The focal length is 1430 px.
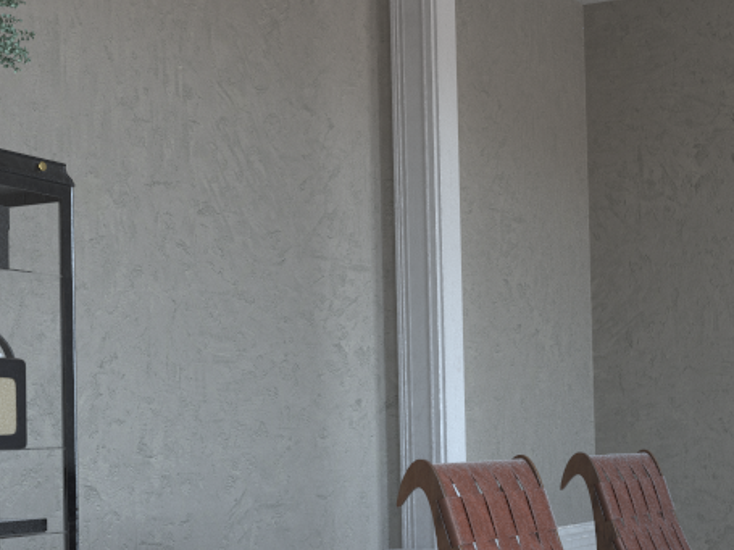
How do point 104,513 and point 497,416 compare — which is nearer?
point 104,513

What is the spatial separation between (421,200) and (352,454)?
1113mm

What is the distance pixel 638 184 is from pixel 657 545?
461 cm

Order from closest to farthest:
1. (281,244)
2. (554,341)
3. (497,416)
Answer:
(281,244), (497,416), (554,341)

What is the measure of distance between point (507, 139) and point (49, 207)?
4.07 metres

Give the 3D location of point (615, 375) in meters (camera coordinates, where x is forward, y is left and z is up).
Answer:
(8.12, -1.42, -0.57)

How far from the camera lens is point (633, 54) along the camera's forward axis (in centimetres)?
825

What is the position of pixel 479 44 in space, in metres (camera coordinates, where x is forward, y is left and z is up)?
(7.22, -0.57, 1.14)

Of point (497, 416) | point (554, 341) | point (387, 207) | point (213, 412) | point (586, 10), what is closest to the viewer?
point (213, 412)

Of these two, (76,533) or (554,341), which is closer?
(76,533)

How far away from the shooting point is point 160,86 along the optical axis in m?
5.06

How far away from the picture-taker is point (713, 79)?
7.98 meters

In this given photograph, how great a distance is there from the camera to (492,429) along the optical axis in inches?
276

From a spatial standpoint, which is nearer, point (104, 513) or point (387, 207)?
point (104, 513)

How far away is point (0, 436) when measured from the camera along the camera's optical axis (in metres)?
3.45

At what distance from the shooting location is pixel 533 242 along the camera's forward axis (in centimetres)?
760

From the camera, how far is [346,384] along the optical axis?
5.90 metres

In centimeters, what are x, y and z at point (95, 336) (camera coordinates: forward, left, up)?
(468, 84, -20)

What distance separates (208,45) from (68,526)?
2227 mm

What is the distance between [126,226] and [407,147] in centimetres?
169

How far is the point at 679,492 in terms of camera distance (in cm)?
784

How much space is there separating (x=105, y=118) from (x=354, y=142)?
151 centimetres

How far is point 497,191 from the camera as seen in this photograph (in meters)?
7.27
